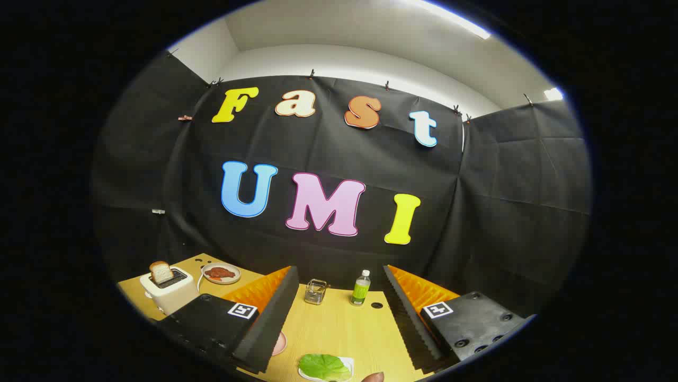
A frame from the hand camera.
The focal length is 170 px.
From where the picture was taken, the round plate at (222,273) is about 24 inches away.
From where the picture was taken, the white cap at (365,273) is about 25 inches away.
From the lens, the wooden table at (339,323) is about 19 inches away.
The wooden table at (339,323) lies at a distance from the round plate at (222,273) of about 23 inches.
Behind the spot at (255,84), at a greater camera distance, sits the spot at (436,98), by 5 inches.
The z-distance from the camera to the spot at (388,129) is 34 inches.
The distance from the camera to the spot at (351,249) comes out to 33 inches.
